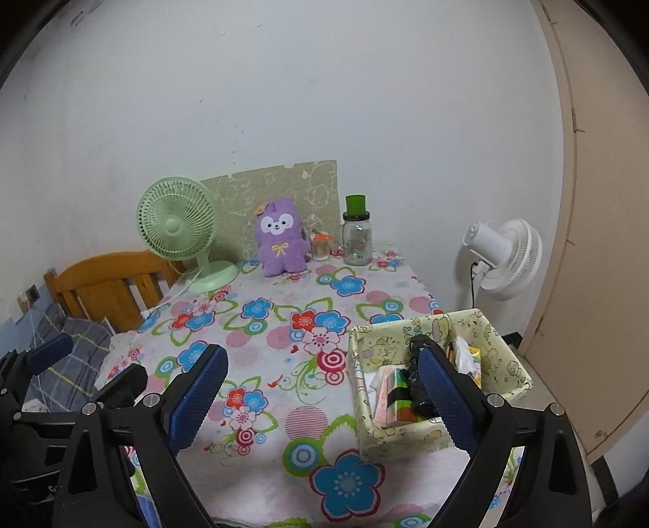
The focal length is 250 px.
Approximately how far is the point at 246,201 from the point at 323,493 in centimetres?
74.9

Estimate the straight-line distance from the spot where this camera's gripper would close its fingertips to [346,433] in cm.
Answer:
22.5

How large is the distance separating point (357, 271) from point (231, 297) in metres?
0.338

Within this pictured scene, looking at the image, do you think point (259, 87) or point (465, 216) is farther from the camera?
point (465, 216)

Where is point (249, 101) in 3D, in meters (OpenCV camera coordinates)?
(-0.216, -0.520, 0.579)

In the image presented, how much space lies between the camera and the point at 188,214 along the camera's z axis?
20.12 inches

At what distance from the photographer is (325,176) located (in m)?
0.711

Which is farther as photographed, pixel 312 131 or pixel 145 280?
pixel 145 280

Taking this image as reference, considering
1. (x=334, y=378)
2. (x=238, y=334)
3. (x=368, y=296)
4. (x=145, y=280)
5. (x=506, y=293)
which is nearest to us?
(x=334, y=378)

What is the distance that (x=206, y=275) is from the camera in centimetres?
68.1

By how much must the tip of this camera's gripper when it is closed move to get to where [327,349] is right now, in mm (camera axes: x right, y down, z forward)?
(8, 86, 295)

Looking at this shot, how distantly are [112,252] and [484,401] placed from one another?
1129mm

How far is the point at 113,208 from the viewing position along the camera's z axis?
663mm

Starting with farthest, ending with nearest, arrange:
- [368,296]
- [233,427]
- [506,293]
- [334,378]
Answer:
[506,293] > [368,296] > [334,378] > [233,427]

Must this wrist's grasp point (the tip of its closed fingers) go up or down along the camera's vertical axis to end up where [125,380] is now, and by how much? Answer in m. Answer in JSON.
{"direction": "down", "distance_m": 0.021}

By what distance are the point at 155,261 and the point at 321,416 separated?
0.769 meters

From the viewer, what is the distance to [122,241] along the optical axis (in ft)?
2.374

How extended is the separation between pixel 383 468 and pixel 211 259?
789 millimetres

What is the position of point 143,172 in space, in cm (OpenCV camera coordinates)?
(-60.4, -35.8, 62.9)

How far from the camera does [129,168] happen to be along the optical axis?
61.1cm

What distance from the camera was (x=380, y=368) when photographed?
334 millimetres

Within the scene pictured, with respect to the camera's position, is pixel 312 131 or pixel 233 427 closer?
pixel 233 427

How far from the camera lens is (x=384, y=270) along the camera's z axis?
2.149 ft

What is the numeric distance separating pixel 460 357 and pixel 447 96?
811mm

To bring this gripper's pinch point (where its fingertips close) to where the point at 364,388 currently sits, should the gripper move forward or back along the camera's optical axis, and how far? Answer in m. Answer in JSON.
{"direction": "forward", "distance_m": 0.103}

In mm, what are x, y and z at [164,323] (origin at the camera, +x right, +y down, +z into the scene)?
(-393, 111, 526)

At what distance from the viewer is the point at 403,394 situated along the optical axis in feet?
0.840
